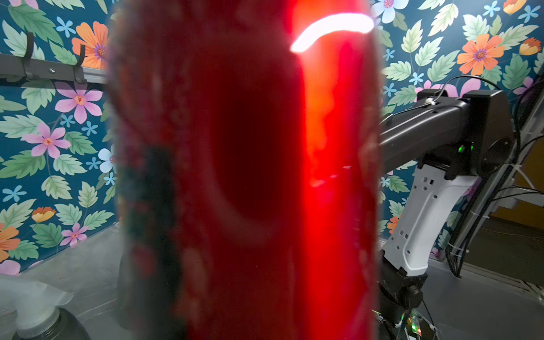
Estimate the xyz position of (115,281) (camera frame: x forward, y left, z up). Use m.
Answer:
(0.428, 0.333, -0.232)

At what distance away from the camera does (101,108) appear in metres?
0.51

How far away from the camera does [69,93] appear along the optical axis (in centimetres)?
44.4

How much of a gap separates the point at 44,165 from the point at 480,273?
51.50 inches

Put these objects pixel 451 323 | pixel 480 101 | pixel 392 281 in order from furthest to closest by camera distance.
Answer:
pixel 451 323, pixel 392 281, pixel 480 101

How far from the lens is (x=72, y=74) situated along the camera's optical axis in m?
0.41

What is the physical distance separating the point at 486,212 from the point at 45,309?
94.7 cm

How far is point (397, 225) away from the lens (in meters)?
0.34

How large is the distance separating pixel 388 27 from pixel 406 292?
600 mm

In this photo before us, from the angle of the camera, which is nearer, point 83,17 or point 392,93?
point 83,17

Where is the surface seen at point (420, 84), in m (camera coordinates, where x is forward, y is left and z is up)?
(0.536, -0.444, 0.230)

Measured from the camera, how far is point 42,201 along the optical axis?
1.476 feet

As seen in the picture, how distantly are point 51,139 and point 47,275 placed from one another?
28.5cm

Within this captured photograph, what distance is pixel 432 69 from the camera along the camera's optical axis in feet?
1.70

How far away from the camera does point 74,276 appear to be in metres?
0.42

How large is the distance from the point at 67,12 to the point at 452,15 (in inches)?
35.02

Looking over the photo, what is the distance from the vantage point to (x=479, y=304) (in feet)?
1.75

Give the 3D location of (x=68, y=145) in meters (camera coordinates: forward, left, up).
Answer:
(0.468, 0.480, 0.059)

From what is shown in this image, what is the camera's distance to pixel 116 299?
1.287 ft

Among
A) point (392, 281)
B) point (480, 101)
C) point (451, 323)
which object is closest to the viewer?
point (480, 101)

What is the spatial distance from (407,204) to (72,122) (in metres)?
0.74

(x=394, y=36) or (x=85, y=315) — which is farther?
(x=394, y=36)
